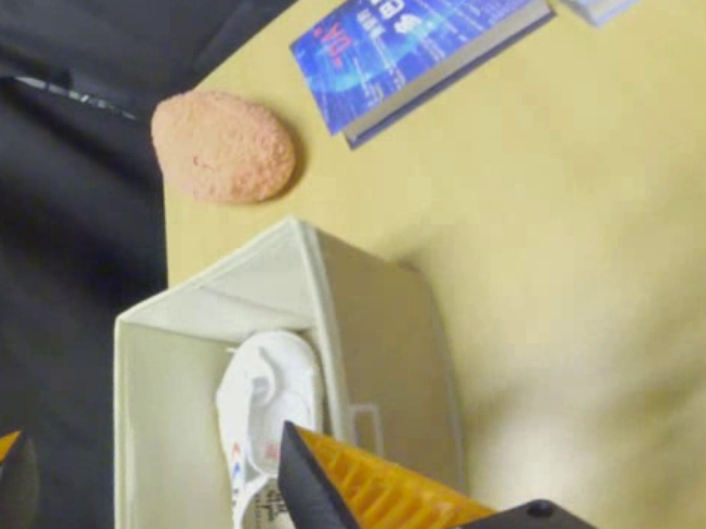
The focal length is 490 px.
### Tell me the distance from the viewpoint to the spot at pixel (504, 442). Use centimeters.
34.0

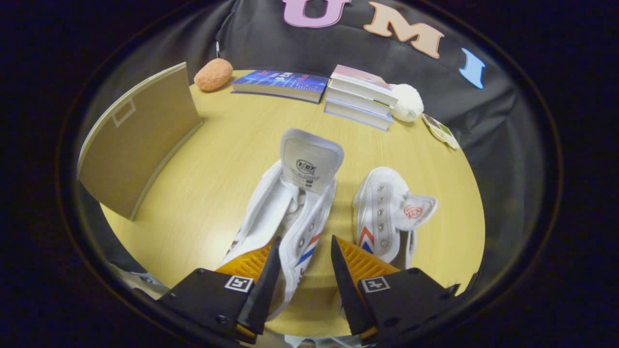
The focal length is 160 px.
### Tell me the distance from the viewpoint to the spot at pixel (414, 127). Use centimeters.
39.6

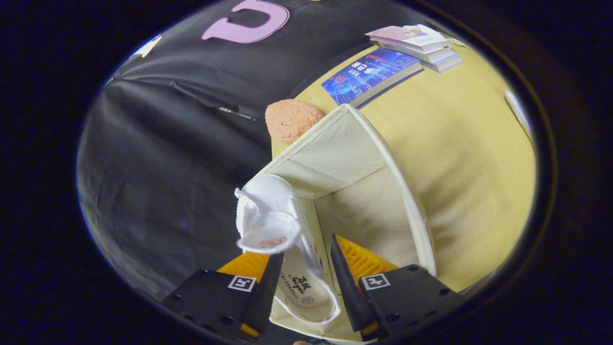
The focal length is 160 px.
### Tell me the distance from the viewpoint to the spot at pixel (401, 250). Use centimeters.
19.8

